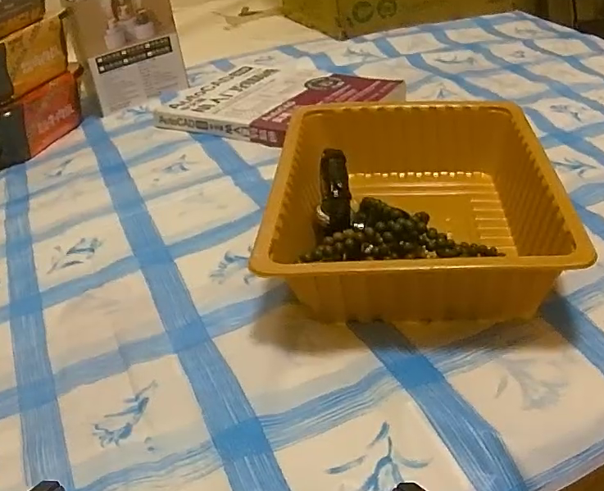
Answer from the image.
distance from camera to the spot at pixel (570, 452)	30 centimetres
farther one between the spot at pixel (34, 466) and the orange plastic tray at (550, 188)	The orange plastic tray at (550, 188)
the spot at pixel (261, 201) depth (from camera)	55 centimetres
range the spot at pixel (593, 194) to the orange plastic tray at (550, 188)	15 centimetres
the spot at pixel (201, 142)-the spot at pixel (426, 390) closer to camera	The spot at pixel (426, 390)
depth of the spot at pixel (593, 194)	52 centimetres
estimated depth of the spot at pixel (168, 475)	31 centimetres
